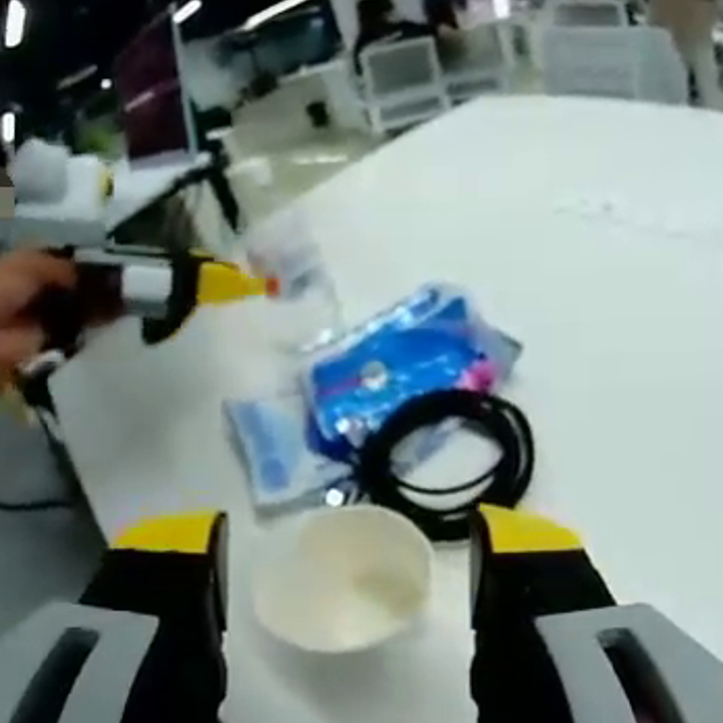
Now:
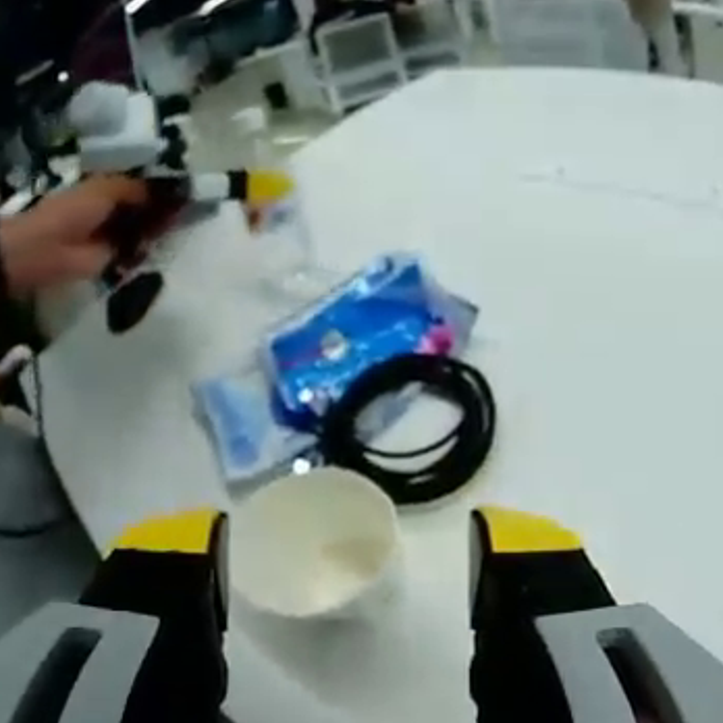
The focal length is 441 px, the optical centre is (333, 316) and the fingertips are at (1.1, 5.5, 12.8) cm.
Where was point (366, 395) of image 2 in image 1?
[404, 428]
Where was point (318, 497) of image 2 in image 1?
[348, 530]
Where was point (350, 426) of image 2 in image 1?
[386, 459]
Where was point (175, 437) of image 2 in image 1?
[205, 457]
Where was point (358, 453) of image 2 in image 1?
[392, 487]
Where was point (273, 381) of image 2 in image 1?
[310, 407]
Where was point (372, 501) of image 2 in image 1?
[404, 538]
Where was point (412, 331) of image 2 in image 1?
[453, 365]
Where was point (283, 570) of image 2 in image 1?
[308, 604]
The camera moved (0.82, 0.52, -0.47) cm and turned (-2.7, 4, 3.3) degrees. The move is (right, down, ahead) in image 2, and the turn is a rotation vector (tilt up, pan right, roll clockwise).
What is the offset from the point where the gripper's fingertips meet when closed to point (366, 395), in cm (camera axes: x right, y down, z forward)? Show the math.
Match in image 1: (404, 428)
Lens distortion: too large to triangulate
Estimated depth: about 28.8 cm
Right of the camera = (x - centre x) * depth / focal length = (366 - 333) * 28.8 / 441 = 2.2 cm
Down from the camera = (y - centre y) * depth / focal length = (395 - 316) * 28.8 / 441 = 5.2 cm
Offset = (right, down, depth) - fingertips = (2.2, 5.2, 28.8) - (1.1, 5.5, 12.8) = (1.1, -0.3, 16.0) cm
Would the fingertips close on that exact spot? no
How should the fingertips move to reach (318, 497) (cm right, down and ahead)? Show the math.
Match in image 1: (348, 530)
Lens distortion: too large to triangulate
Estimated depth: about 19.3 cm
Right of the camera: about -0.7 cm
Down from the camera: about 8.4 cm
Offset = (right, down, depth) - fingertips = (-0.7, 8.4, 19.3) - (1.1, 5.5, 12.8) = (-1.8, 2.9, 6.5) cm
Would the fingertips close on that exact spot? no
